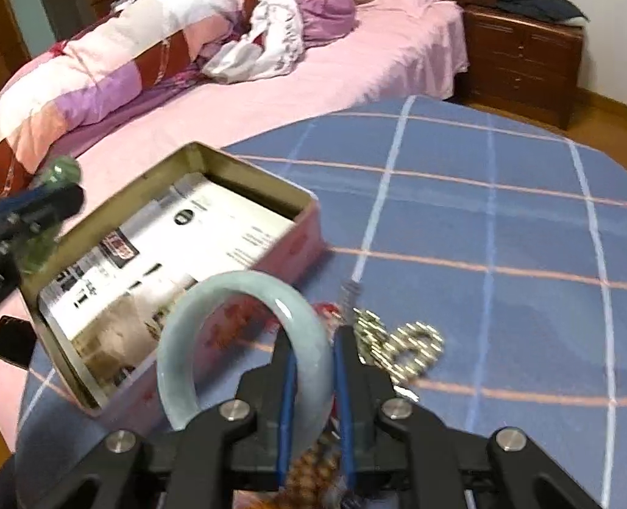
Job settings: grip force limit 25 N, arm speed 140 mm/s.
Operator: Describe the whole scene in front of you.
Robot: You are working over a table with a blue cloth crossed by white and orange lines, where an open rectangular box with printed papers inside sits near a pale green ring and some beaded strands. Behind the table is a bed with pink sheets and rumpled, colorful bedding. A dark wooden cabinet with drawers stands in the far corner.
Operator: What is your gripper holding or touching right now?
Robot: A pale green, bangle-like ring is at your gripper's jaws and appears to be held between them.
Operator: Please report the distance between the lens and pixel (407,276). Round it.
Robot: 25 cm
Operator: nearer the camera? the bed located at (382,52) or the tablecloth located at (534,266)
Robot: The tablecloth
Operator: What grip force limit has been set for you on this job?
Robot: 25 N
